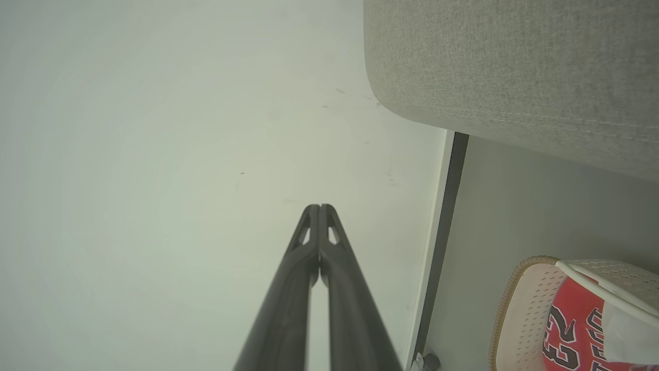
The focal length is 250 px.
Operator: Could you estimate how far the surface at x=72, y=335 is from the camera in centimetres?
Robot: 72.5
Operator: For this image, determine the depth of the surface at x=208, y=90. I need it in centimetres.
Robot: 52.0
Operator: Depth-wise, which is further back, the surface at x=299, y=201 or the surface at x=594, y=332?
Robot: surface at x=299, y=201
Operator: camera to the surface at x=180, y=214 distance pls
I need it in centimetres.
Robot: 63.2
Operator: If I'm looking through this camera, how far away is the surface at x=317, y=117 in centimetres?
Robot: 57.1
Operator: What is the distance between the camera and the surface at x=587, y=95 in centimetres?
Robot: 11.2
